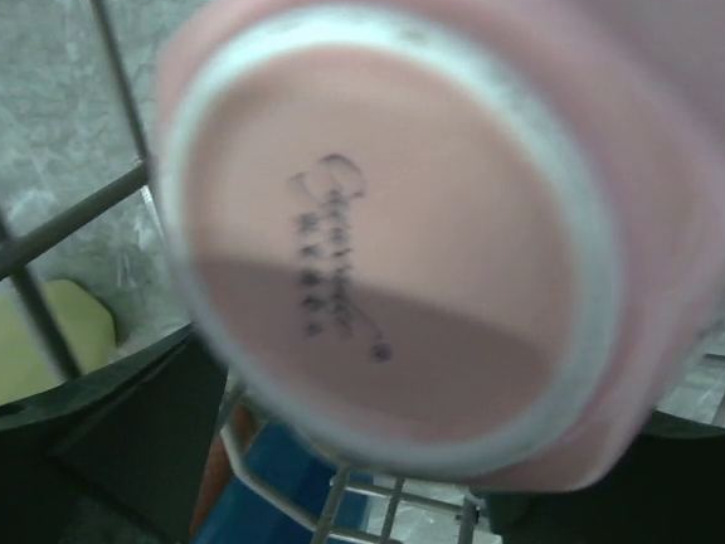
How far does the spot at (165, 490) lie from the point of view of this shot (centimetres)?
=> 10.4 cm.
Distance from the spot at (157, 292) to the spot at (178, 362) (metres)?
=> 0.199 m.
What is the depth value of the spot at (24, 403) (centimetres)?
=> 8.0 cm.
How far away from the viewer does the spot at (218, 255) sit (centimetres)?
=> 6.7 cm.
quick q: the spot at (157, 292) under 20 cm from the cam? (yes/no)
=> No.
